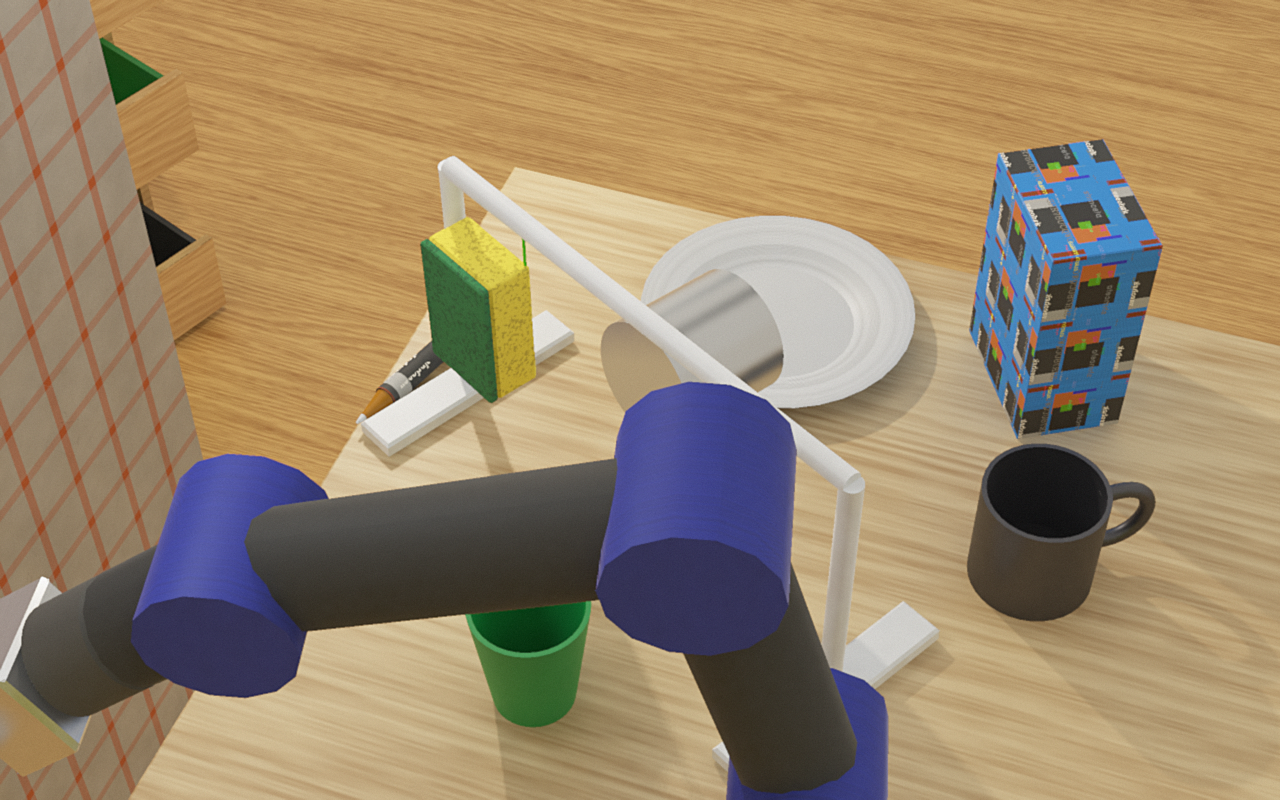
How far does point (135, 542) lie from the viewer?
186.9 centimetres

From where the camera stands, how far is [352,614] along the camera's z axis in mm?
901

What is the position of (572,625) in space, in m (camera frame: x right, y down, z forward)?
(-0.039, 0.131, 1.167)

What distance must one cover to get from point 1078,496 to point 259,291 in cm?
160.0

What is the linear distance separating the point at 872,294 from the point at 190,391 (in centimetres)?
131.5

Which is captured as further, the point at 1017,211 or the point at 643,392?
the point at 1017,211

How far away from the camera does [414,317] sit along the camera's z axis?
8.493 ft

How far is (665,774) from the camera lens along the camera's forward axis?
1.152 m

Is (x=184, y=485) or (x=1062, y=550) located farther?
(x=1062, y=550)

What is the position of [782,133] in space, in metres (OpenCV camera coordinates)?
(0.202, -0.378, 2.839)

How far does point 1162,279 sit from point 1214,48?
52.2 cm

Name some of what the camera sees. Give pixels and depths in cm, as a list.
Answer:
- sponge (479, 309): 120.2 cm
- mug (1051, 510): 125.8 cm

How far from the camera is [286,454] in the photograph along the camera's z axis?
2.429 m

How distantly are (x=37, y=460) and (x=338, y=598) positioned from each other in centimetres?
85.0

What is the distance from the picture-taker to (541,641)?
1.194 meters

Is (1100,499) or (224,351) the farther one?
(224,351)

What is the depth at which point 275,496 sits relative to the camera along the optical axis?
37.01 inches

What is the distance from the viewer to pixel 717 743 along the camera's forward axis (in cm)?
116.6
